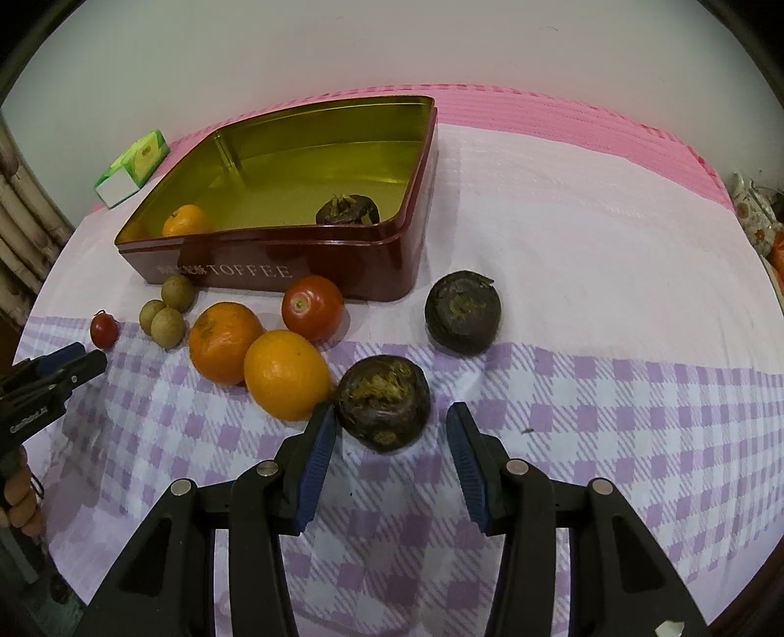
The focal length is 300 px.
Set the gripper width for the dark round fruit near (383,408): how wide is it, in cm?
About 3.8 centimetres
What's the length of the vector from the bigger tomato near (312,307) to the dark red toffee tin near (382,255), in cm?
About 3.8 centimetres
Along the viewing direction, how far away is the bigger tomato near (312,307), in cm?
About 13.0 centimetres
